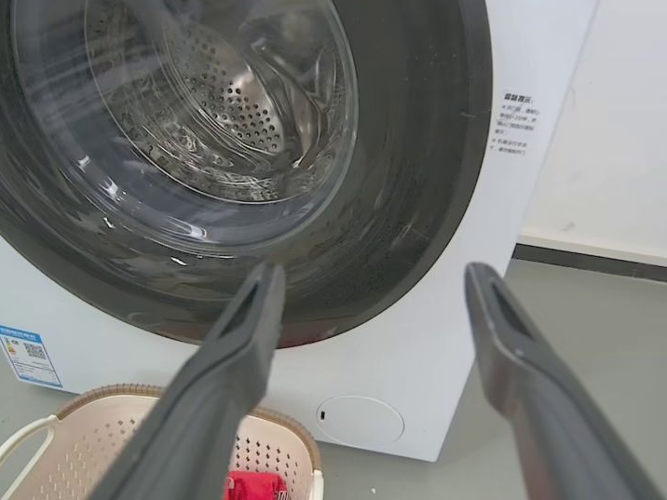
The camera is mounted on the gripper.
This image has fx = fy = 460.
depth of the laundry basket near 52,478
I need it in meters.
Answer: 0.510 metres.
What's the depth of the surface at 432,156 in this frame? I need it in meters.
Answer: 0.332 metres.
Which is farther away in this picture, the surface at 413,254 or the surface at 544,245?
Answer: The surface at 544,245.
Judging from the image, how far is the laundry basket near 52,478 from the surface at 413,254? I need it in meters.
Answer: 0.463 metres.
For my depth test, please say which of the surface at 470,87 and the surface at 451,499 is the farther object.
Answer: The surface at 451,499.
